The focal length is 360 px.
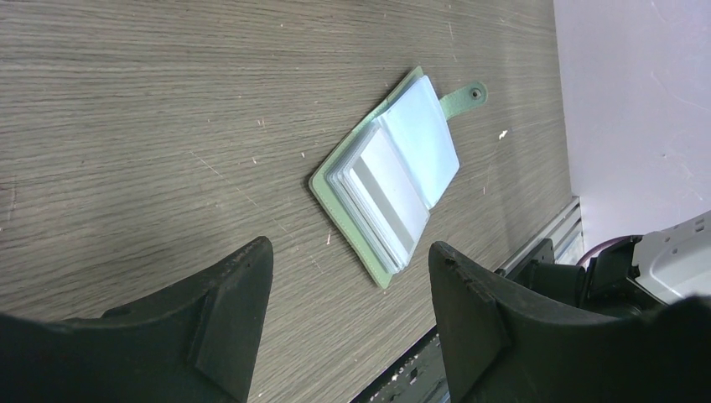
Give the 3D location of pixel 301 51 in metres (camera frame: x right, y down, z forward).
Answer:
(-0.034, -0.096, 0.227)

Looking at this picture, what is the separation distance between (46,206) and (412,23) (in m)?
0.291

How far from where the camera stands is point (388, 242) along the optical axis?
0.843 feet

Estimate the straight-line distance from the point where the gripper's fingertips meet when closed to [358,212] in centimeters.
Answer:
9.3

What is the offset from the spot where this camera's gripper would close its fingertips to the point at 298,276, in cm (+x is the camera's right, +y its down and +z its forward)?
(-3.2, 2.7, 7.3)

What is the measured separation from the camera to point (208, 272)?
104mm

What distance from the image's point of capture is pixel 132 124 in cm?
15.9

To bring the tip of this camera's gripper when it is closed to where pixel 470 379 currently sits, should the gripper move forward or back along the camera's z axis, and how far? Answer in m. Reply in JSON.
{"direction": "back", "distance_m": 0.054}

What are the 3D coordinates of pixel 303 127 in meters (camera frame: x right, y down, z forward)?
(-0.032, -0.048, 0.227)

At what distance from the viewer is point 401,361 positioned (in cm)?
29.3

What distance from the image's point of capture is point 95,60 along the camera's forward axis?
0.150 m

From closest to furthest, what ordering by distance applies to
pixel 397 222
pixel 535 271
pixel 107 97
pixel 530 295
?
pixel 530 295 < pixel 107 97 < pixel 397 222 < pixel 535 271

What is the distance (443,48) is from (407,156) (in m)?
0.137

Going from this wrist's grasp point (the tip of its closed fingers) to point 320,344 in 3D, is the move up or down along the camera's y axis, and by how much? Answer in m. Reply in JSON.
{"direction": "down", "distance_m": 0.073}

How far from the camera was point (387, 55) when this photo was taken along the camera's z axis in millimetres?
289

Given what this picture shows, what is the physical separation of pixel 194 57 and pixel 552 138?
581 mm

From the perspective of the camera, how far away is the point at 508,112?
0.459m

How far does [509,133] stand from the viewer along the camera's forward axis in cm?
46.0

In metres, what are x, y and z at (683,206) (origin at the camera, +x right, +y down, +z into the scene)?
(0.538, 0.005, 0.586)

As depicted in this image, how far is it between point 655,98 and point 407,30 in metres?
0.507

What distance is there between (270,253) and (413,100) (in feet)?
0.634

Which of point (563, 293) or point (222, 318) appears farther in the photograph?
point (563, 293)

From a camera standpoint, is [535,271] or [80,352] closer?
[80,352]

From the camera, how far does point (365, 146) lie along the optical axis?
9.73 inches

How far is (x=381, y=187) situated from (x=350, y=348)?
4.48 inches

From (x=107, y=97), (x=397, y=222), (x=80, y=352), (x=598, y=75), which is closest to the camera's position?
(x=80, y=352)

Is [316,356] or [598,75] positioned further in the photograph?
[598,75]
